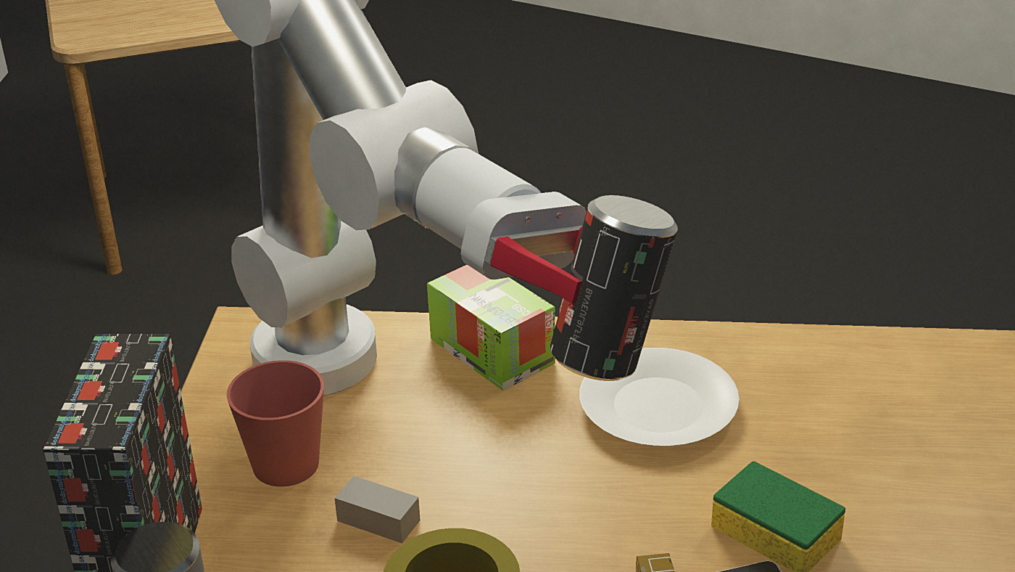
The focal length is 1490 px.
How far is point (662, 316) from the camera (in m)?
2.647
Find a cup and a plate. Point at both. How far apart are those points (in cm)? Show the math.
Cup: pixel (280, 438), depth ≈ 131.4 cm
Plate: pixel (663, 399), depth ≈ 144.4 cm
Gap across the image ≈ 35.3 cm
Depth gap = 144.4 − 131.4 = 13.0 cm
Total distance = √(gap across the image² + depth gap²) = √(35.3² + 13.0²) = 37.6 cm
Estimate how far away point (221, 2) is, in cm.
126.0
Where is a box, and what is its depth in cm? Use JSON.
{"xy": [122, 448], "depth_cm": 110.6}
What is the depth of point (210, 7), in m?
2.683
